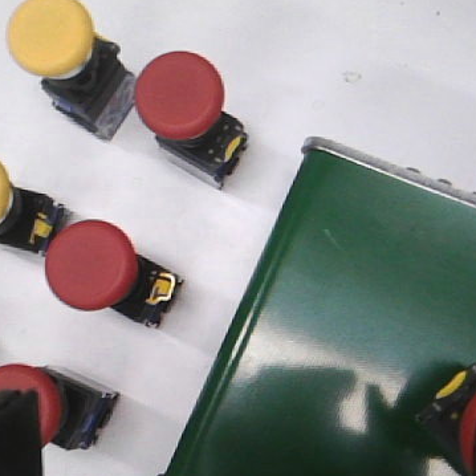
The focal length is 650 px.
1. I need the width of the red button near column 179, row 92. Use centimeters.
3.6 centimeters
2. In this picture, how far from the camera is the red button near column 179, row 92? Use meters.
0.268 meters
